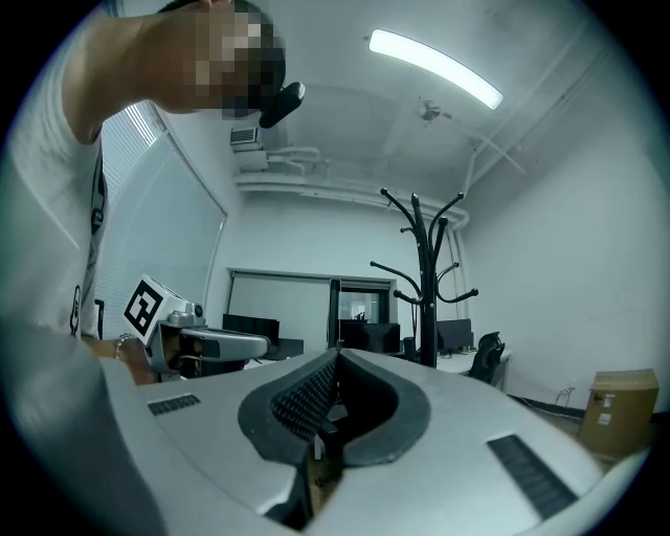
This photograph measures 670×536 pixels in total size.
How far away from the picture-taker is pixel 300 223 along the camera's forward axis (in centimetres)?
214.9

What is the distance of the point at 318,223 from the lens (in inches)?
86.02

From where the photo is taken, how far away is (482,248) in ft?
6.623

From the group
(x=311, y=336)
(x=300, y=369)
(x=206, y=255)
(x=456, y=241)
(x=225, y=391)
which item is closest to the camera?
(x=225, y=391)

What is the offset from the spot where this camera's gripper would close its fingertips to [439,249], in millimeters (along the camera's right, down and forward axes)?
(261, -98, 250)

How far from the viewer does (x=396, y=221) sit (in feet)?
7.866

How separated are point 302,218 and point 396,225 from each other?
57.29 inches

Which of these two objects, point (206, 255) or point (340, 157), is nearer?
point (206, 255)

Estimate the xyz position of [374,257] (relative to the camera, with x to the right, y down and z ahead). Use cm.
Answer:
(50.8, -14.9, 217.0)

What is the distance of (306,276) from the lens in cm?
205.5

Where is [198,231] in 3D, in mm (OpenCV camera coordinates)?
(-1440, -369, 1295)

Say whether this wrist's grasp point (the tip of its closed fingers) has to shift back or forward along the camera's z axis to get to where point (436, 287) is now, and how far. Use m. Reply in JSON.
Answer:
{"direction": "forward", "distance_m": 0.331}

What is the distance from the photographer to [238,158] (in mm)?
1654

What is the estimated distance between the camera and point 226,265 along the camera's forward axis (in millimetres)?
1828

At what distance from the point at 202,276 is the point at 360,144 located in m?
2.729

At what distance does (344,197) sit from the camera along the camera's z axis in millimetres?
2054

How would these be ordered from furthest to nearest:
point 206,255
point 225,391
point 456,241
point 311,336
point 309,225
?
point 456,241, point 309,225, point 311,336, point 206,255, point 225,391

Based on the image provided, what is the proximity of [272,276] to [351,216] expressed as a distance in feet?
4.662

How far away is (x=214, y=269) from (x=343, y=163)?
239.7cm

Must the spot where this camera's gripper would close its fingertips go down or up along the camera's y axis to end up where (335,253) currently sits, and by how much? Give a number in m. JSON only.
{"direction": "up", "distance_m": 0.237}

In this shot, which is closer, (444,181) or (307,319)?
(307,319)

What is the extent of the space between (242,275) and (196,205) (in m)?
1.049

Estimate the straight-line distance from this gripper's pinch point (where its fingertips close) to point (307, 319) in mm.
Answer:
1963

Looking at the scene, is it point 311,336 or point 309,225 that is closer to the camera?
point 311,336

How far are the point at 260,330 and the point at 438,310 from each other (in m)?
2.414

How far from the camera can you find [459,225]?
2.296 meters

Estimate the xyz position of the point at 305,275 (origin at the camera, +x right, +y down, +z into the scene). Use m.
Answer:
(-0.427, 0.107, 2.020)
